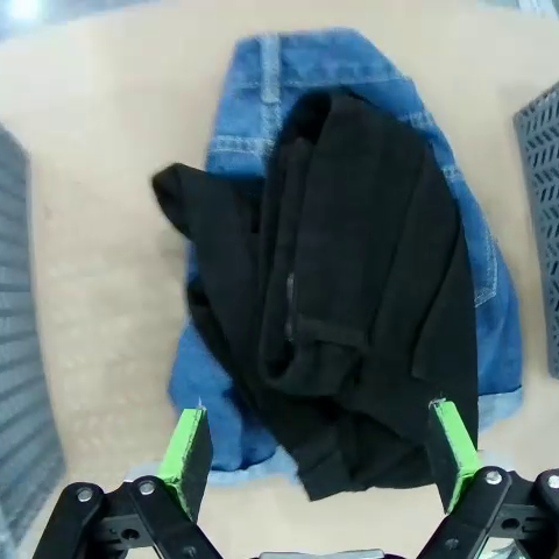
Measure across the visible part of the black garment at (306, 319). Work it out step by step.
Physical span ≈ 17.9 cm
Edge pixels: (220, 362), (464, 241)
Span in the image = sqrt((464 - 220)^2 + (362 - 241)^2) = 272 px
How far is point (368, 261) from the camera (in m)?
0.24
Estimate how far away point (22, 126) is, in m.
0.28
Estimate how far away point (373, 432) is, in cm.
25.9
